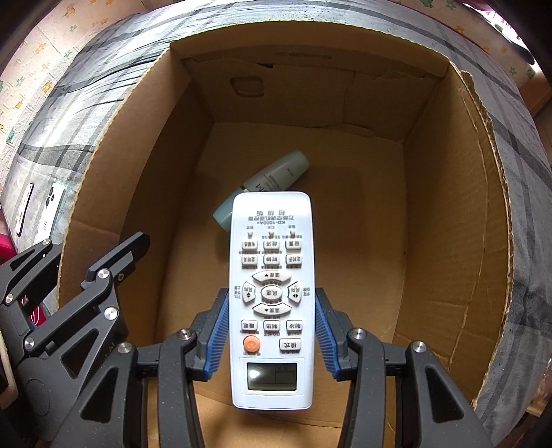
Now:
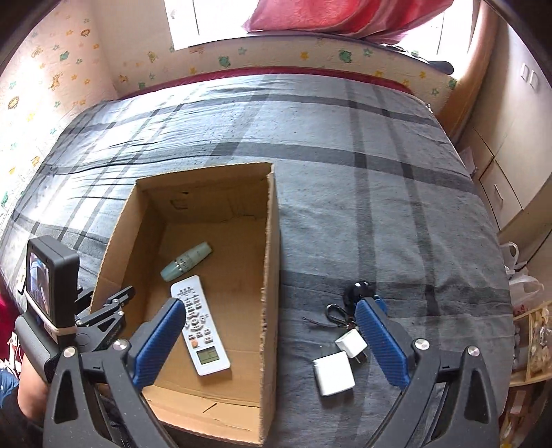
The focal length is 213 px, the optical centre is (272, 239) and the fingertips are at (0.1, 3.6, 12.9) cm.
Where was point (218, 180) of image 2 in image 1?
[338, 52]
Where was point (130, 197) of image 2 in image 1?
[155, 66]
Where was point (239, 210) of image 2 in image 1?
[356, 114]
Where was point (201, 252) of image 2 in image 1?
[294, 168]
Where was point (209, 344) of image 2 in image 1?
[287, 357]
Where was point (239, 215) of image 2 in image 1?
[351, 123]
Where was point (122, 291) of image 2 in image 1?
[121, 247]
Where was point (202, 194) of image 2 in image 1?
[296, 74]
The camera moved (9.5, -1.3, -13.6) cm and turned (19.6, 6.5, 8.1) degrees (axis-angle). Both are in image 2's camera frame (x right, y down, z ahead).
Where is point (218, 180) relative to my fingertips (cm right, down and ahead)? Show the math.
Same point in image 1: (338, 52)
Lens distortion: too large to triangulate
Depth by eye ≈ 27.2 cm
Right of the camera ≈ -7.2 cm
Down from the camera ≈ -7.8 cm
Offset = (right, down, depth) - fingertips = (-7.2, -7.8, 27.2) - (0.1, 3.6, 12.9) = (-7.3, -11.4, 14.3) cm
Would the fingertips close on that exact spot? no
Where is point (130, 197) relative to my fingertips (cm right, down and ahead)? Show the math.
Same point in image 1: (155, 66)
Lens distortion: too large to triangulate
Depth by eye ≈ 25.8 cm
Right of the camera ≈ -20.7 cm
Down from the camera ≈ -6.0 cm
Offset = (right, down, depth) - fingertips = (-20.7, -6.0, 25.8) - (0.1, 3.6, 12.9) = (-20.8, -9.6, 12.9) cm
Would the fingertips close on that exact spot? no
